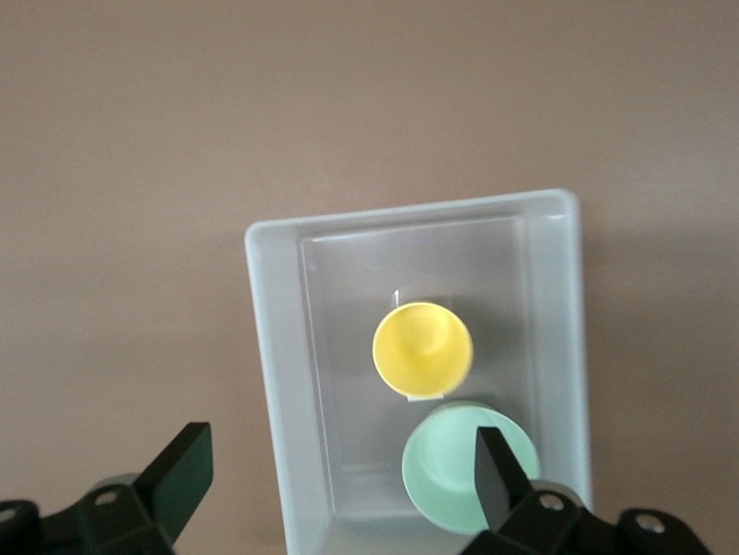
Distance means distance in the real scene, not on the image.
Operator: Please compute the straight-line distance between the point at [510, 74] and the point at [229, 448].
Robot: 0.446 m
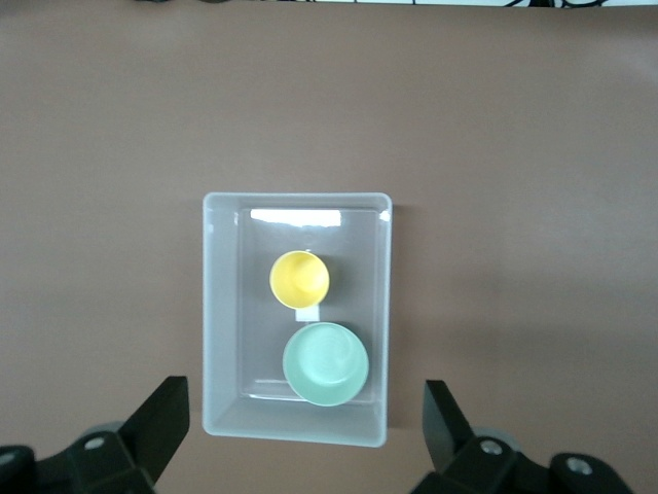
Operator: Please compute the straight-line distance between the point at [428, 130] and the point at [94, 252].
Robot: 0.555 m
